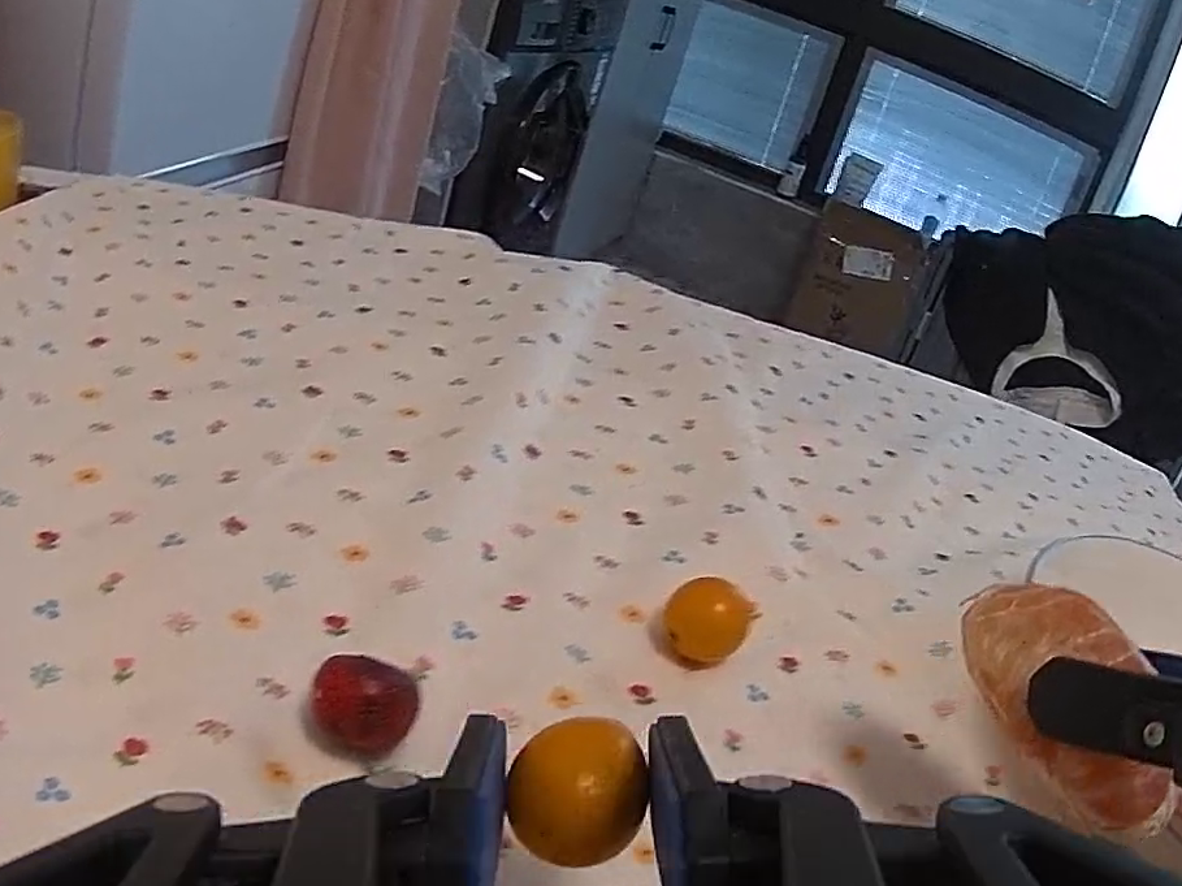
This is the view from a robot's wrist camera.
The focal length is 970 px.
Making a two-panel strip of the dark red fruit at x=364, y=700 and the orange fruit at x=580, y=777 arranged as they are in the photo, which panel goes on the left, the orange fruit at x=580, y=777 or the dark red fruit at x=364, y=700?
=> The dark red fruit.
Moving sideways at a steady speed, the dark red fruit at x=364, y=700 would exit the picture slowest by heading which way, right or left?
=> Right.
